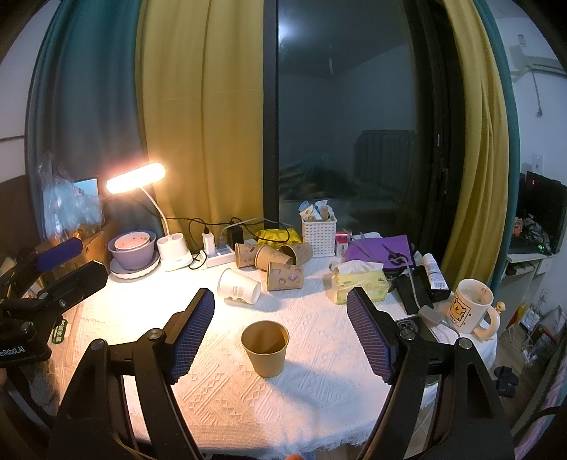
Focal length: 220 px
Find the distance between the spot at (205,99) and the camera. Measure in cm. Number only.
48.0
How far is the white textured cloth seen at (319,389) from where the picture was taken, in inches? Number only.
10.5
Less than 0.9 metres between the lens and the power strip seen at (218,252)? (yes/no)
yes
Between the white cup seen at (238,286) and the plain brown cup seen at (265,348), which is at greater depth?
white cup
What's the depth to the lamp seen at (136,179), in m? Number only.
0.413
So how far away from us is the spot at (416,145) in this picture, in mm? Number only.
920
